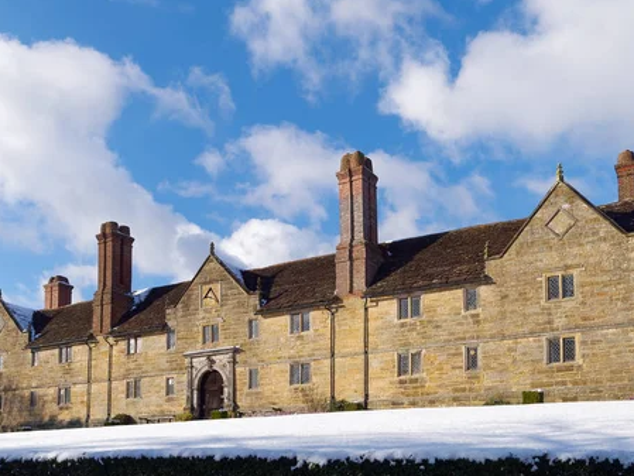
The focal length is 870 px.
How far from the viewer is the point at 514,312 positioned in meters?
33.9

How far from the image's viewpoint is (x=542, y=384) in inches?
1288

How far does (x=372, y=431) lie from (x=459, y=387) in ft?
59.7

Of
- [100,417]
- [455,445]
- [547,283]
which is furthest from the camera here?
[100,417]

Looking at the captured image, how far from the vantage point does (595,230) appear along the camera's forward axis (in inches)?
1293

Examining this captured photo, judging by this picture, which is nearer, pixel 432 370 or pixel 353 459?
pixel 353 459

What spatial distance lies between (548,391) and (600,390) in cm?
190

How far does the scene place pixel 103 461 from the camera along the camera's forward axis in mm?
15025

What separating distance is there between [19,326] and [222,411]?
17010 mm

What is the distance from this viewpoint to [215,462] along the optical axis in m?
13.8

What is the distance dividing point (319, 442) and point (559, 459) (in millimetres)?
4447

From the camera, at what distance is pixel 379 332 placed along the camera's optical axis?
121 ft

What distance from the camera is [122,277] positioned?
47.3 m

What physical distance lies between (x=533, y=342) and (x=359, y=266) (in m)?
8.33

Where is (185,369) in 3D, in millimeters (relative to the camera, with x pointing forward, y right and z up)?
(41637, -6311, -6312)

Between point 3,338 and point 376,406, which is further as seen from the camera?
point 3,338

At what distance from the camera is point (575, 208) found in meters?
33.3

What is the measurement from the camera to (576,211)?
33.3m

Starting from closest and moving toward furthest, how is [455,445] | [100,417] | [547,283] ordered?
[455,445] < [547,283] < [100,417]

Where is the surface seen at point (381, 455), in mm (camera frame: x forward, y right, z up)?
(12820, 960, -3213)

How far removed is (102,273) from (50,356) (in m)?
5.43

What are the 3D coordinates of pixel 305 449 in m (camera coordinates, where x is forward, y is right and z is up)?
(13.68, -0.18, -3.35)

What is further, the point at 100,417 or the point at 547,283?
the point at 100,417
